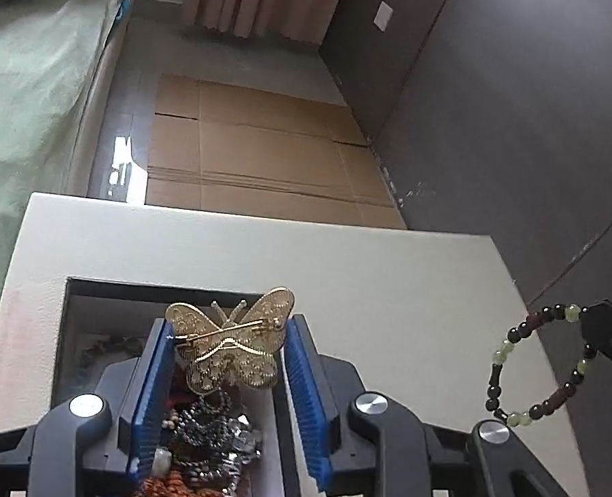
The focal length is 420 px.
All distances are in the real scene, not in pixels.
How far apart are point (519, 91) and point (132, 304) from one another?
0.876 m

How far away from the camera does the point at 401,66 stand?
117.5cm

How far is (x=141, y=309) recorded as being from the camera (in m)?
0.203

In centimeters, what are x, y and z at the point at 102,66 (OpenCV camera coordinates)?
(-40.1, -36.9, 71.1)

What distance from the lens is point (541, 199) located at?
28.84 inches

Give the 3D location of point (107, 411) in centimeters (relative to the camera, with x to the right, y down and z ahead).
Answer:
(-3.7, 3.3, 7.1)

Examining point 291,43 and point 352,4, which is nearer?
point 352,4

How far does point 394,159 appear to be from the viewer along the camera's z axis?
121.3 centimetres

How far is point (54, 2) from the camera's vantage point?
0.466 meters

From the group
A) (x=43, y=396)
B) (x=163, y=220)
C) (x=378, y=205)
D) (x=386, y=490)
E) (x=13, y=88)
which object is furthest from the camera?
(x=378, y=205)

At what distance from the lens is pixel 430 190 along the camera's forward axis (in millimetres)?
1060

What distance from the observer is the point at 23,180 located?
0.273m

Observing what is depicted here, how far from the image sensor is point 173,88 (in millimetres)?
1188

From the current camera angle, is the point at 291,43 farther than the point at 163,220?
Yes

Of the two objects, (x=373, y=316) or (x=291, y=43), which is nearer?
(x=373, y=316)

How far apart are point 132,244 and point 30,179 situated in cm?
11.6

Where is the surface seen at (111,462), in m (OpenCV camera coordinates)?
(-0.032, 0.039, 0.061)

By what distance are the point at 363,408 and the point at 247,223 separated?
25.6cm

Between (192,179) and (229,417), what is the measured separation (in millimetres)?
842

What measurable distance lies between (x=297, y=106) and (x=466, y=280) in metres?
1.124

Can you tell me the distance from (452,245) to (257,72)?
1253 mm

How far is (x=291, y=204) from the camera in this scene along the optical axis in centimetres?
103.7

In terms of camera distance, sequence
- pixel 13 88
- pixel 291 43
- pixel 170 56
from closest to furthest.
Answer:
1. pixel 13 88
2. pixel 170 56
3. pixel 291 43
